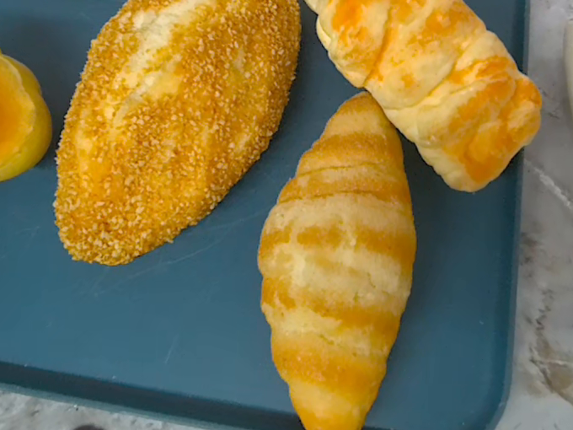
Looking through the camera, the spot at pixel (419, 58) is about 8.8 in away.
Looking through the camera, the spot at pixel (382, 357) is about 9.4 in away.
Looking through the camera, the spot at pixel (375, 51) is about 9.0 in away.
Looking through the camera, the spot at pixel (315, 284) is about 9.1 in away.
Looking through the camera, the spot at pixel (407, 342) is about 10.3 in away.
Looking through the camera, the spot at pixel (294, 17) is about 11.3 in away.
